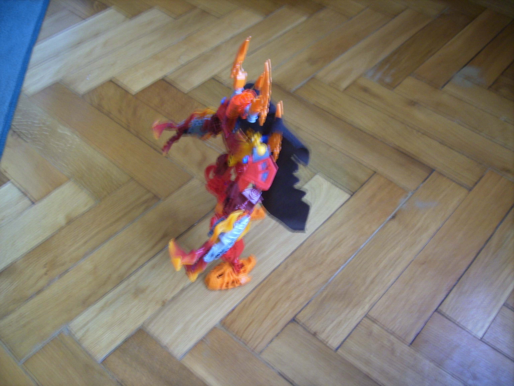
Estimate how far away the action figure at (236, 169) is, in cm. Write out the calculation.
Opposite edges: (250, 38), (209, 289)
Real size ≈ 23.5 cm
Size in pixels = √((250 - 209)² + (289 - 38)²) = 254 px
Focal length ≈ 470 px
Distance = focal length · real size / size in pixels = 470 · 23.5 / 254 = 43.5 cm
